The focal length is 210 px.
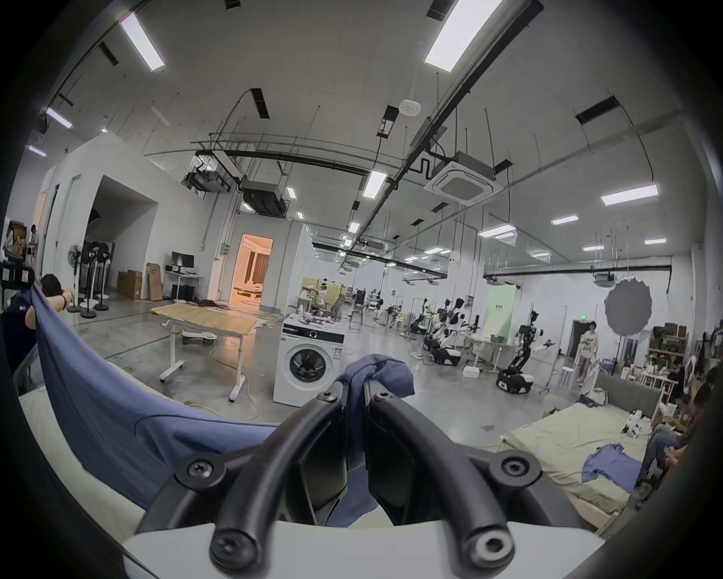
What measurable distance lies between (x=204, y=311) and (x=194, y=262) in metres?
4.98

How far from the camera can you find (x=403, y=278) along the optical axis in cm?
869.0

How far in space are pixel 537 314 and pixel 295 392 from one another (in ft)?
14.07

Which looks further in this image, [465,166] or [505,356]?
[505,356]

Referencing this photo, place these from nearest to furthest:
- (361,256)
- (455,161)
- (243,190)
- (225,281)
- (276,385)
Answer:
(276,385) → (455,161) → (243,190) → (225,281) → (361,256)

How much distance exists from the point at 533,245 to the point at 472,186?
7693mm

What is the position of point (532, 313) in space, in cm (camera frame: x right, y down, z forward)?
(325.1, 44.4, 322.5)

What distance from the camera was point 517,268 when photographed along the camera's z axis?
8734 mm

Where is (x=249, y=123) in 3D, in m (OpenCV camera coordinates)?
(-3.242, -4.783, 4.368)

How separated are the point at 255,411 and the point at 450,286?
22.802 feet

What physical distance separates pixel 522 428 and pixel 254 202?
23.318ft

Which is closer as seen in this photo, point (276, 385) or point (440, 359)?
point (276, 385)

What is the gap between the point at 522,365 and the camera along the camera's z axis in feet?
10.20

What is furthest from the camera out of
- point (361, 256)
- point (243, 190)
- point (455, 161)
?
point (361, 256)

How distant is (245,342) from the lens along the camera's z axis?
3415 millimetres

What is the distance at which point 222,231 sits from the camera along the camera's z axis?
5573 mm

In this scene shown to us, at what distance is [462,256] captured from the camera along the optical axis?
22.388ft

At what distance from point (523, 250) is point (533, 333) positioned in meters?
7.17

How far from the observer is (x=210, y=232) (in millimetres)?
5380

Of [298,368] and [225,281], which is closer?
[298,368]

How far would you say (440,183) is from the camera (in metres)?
3.21

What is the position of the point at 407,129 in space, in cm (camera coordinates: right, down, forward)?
(112.7, -394.5, 421.6)

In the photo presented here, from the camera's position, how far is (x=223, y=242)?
5.80m
